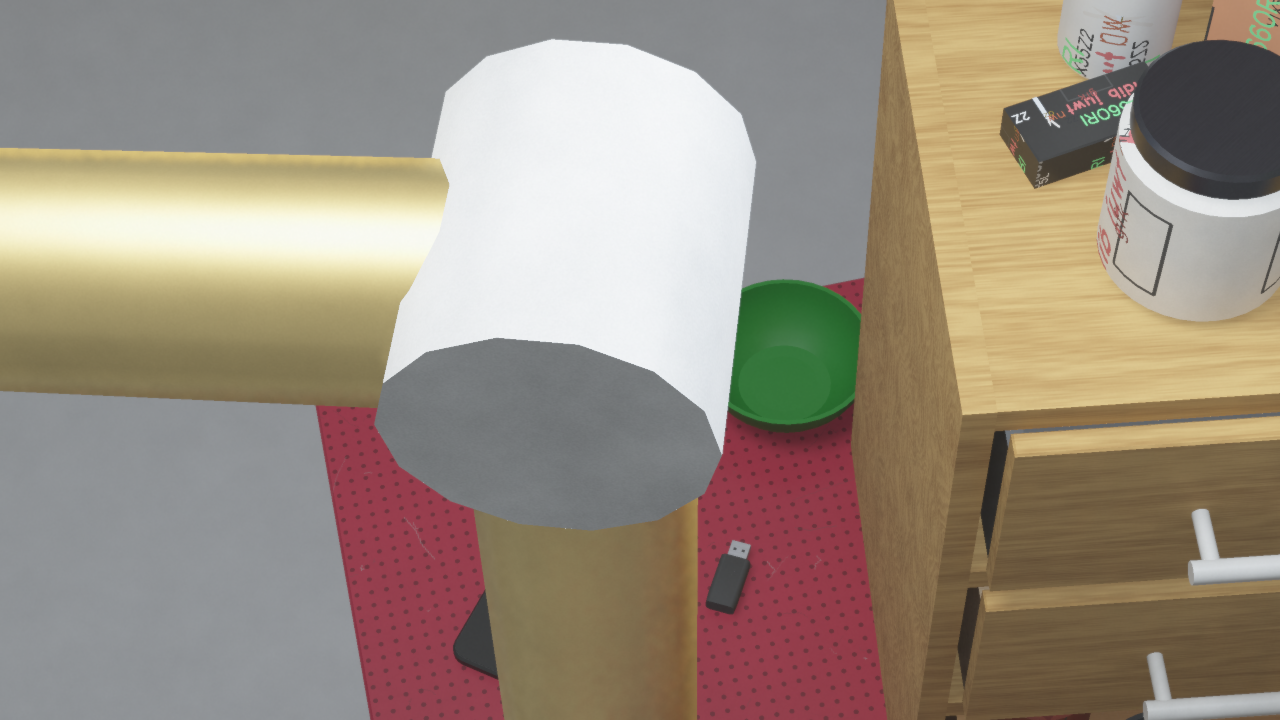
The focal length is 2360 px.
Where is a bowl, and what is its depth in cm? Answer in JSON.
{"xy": [793, 356], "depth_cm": 153.6}
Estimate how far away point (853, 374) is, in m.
1.509
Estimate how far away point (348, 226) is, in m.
0.685
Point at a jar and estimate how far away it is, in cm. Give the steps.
Location: (1197, 184)
Edges: (1188, 43), (1188, 319)
Apparent size = 319 - 43 = 276 px
Real size ≈ 11.9 cm
Depth = focal length × real size / apparent size = 2360 × 11.9 / 276 = 101.8 cm
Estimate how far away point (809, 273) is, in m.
2.401
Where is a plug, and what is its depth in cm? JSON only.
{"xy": [729, 579], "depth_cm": 143.5}
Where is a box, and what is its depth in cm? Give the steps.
Location: (1069, 126)
Edges: (1069, 86), (1096, 167)
Apparent size = √((1096 - 1069)² + (167 - 86)²) = 85 px
Real size ≈ 4.0 cm
Depth = focal length × real size / apparent size = 2360 × 4.0 / 85 = 111.1 cm
